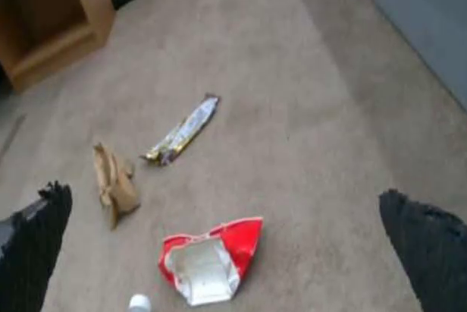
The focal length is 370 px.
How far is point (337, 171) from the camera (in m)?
0.570
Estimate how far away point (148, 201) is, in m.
0.720
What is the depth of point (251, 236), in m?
0.524
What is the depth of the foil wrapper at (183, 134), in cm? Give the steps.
Physical size: about 18.4 cm
Edges: (152, 163), (219, 101)
Apparent size = sqrt((219 - 152)^2 + (163 - 101)^2) = 91 px
Depth = focal length * physical size / apparent size = 370 * 18.4 / 91 = 74.8 cm
